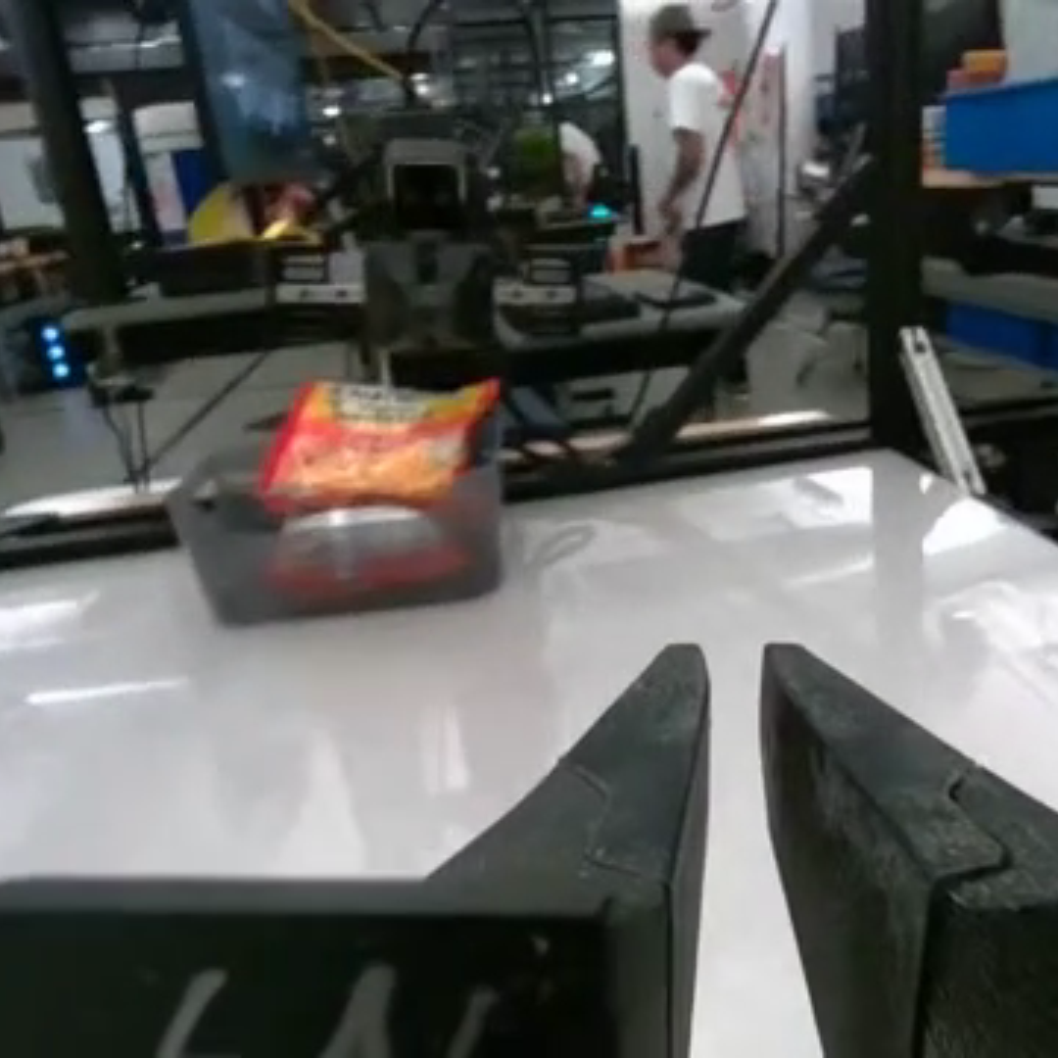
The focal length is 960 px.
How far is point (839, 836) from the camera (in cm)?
7.6
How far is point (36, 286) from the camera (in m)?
4.894
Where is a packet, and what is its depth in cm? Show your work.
Pixel: (368, 445)
Edges: (271, 448), (470, 445)
Size in the image = √((470 - 271)² + (448 - 445)²) = 199 px
True size ≈ 13.2 cm
Distance from the camera = focal length × true size / size in the image = 960 × 13.2 / 199 = 63.7 cm
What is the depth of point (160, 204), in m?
1.188
